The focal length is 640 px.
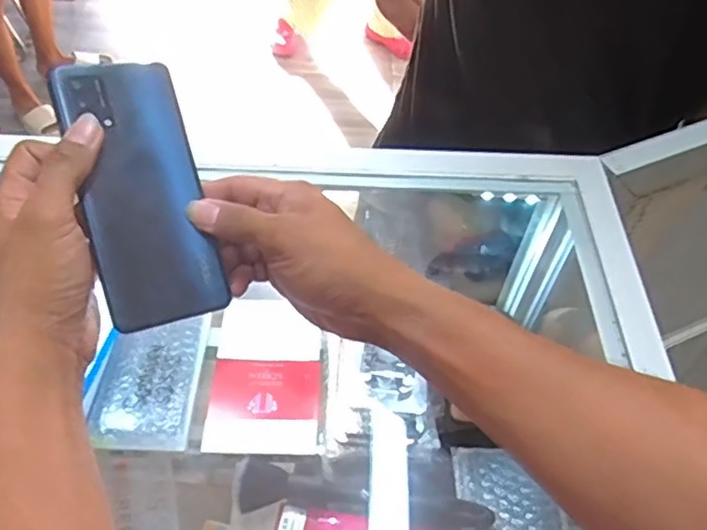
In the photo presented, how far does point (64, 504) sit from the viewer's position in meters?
0.281

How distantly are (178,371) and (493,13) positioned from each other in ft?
1.535

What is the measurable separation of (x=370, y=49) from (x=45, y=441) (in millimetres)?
2261

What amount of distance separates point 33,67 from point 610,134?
87.64 inches

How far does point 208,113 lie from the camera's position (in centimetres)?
265.3

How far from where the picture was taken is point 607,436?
313mm

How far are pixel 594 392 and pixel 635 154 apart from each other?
0.955 ft

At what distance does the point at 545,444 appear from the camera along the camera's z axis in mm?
323

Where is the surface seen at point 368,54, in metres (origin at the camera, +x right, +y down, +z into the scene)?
(0.056, -0.783, 2.395)

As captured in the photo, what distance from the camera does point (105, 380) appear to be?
1.951 ft

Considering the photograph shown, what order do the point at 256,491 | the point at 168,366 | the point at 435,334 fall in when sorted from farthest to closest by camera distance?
1. the point at 168,366
2. the point at 256,491
3. the point at 435,334

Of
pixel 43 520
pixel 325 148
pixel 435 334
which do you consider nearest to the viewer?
pixel 43 520

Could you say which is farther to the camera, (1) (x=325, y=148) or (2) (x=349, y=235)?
(1) (x=325, y=148)

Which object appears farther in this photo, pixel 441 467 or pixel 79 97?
pixel 441 467

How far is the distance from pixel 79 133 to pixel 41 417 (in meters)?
0.153

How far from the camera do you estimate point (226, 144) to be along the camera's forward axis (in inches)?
101.94

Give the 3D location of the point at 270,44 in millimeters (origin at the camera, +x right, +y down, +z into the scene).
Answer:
(-332, -881, 2556)

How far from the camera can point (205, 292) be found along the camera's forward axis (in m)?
0.384

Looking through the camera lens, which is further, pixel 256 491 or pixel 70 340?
pixel 256 491

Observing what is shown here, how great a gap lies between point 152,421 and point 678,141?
20.63 inches

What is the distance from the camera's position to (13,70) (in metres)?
2.062

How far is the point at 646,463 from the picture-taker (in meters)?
0.303

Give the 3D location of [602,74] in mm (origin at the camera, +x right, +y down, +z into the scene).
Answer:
(245, -188, 636)
